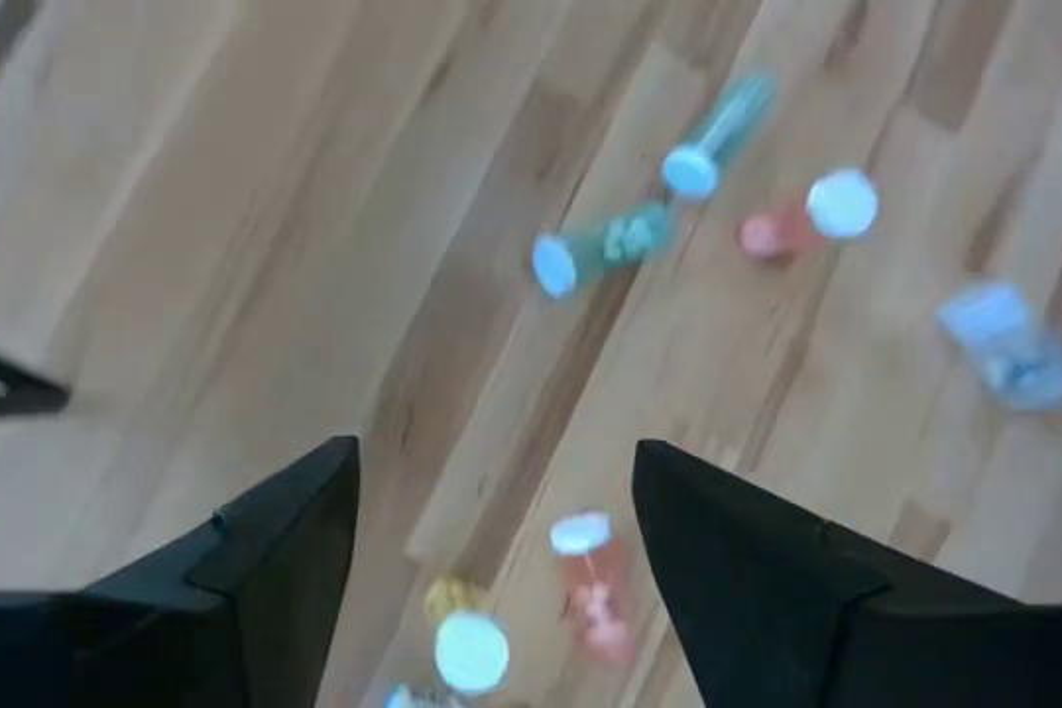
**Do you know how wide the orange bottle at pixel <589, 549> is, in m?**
0.026 metres.

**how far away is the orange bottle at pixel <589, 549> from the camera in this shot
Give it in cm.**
29.7 centimetres.

